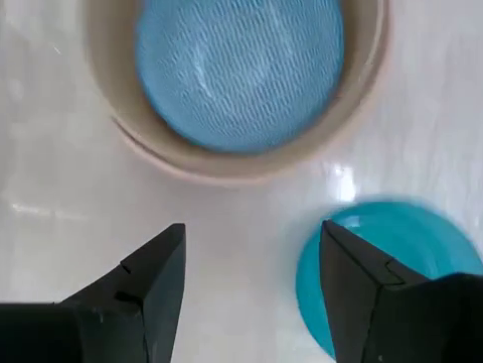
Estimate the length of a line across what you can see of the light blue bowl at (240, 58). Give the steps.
Actual size ≈ 12.4 cm
Edge pixels: (140, 76), (338, 76)
Apparent size = 338 − 140 = 198 px
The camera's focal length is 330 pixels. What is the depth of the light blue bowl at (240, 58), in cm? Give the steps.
Distance from the camera = focal length × actual size ÷ apparent size = 330 × 12.4 ÷ 198 = 20.7 cm
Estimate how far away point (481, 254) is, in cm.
25.0
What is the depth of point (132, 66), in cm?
22.6
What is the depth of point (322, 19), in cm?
19.6
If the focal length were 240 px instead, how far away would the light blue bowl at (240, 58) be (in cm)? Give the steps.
Distance from the camera = focal length × actual size ÷ apparent size = 240 × 12.4 ÷ 198 = 15.0 cm
